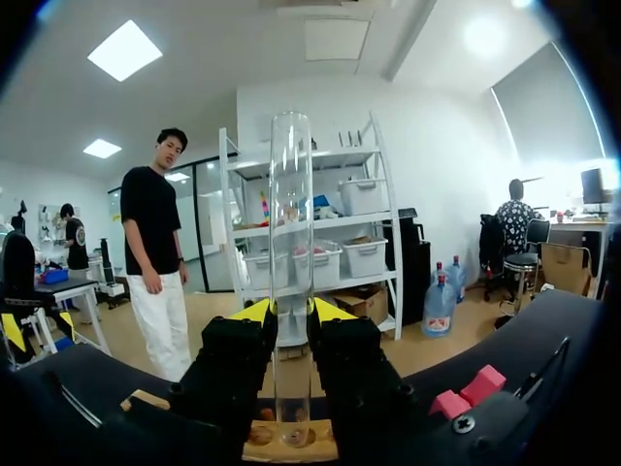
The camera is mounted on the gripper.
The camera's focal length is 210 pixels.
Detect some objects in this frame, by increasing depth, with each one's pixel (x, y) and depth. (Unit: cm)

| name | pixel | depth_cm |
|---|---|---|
| blue water jug | [440, 302] | 114.0 |
| white plastic bin | [326, 264] | 120.9 |
| cardboard box | [371, 301] | 127.6 |
| white metal shelf | [344, 282] | 128.4 |
| white plastic bin | [364, 259] | 128.6 |
| white plastic bin | [258, 265] | 130.8 |
| white plastic bin | [358, 196] | 131.0 |
| white metal shelf | [343, 221] | 131.2 |
| blue water jug | [456, 275] | 146.4 |
| white metal shelf | [255, 168] | 149.4 |

